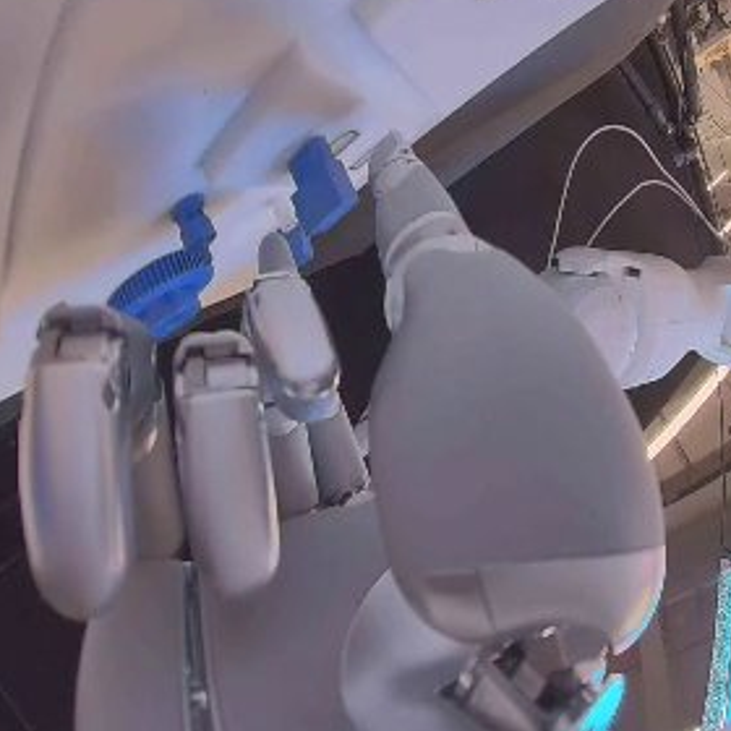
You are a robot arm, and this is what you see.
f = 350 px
What distance separates the spot at x=181, y=71 from the spot at x=280, y=163?
A: 3.4 cm
B: 6.5 cm
Answer: B
Can you estimate how far the spot at x=296, y=171 is from the spot at x=262, y=108?
A: 3.7 cm
B: 7.0 cm
Answer: A
depth of the spot at x=288, y=22
A: 3.7 cm
B: 7.0 cm
Answer: B
Which is the closer of the two, the spot at x=163, y=82 or the spot at x=262, y=108?
A: the spot at x=262, y=108
B: the spot at x=163, y=82
Answer: B
